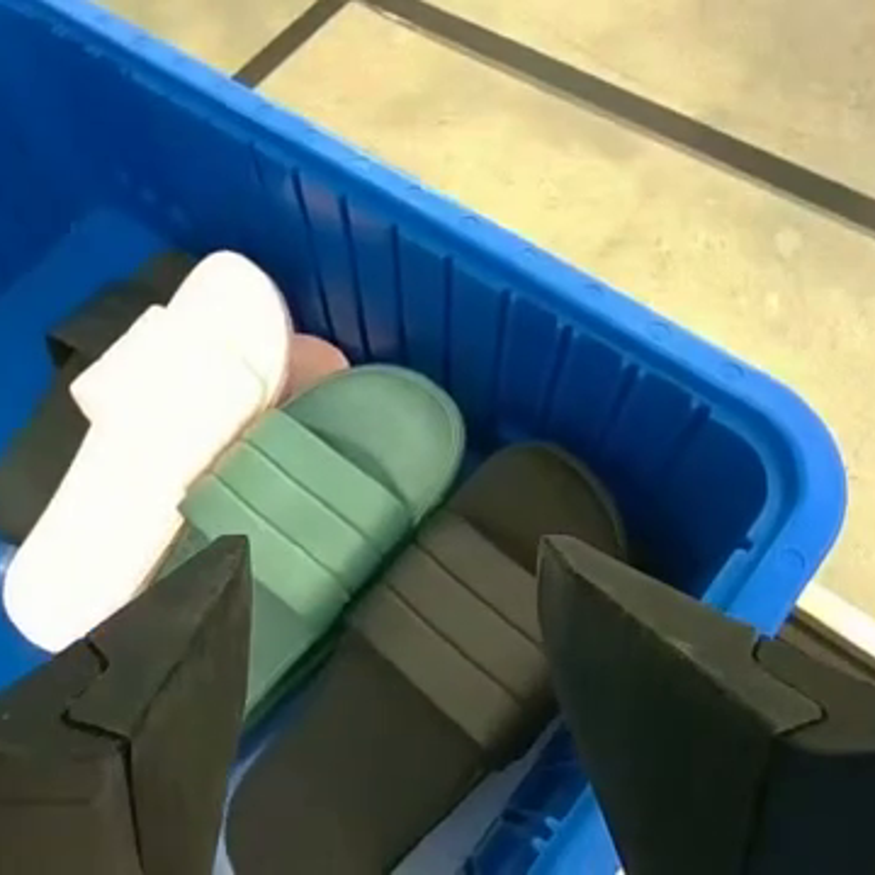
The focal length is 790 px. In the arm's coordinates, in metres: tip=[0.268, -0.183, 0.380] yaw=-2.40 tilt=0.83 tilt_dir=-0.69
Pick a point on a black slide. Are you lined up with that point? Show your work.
Black slide: pixel (426, 706)
Going straight down, the gripper lands at: (457, 741)
Gap right in the image ≈ -0.013 m
Gap up in the image ≈ 0.015 m
Image right, in the arm's axes = (cos(yaw), sin(yaw)) = (cos(-2.40), sin(-2.40)) = (-0.737, -0.675)
Image up, in the arm's axes = (-sin(yaw), cos(yaw)) = (0.675, -0.737)
Move = gap right · image right + gap up · image up = -0.013 · (-0.737, -0.675) + 0.015 · (0.675, -0.737) = (0.020, -0.002) m
New position = tip + move = (0.268, -0.183) + (0.020, -0.002) = (0.288, -0.185) m
Distance to move = √(0.020² + (-0.002)²) = 0.02010 m
Lined up (within 0.02 m)? 0.02010 ≥ 0.02, so no
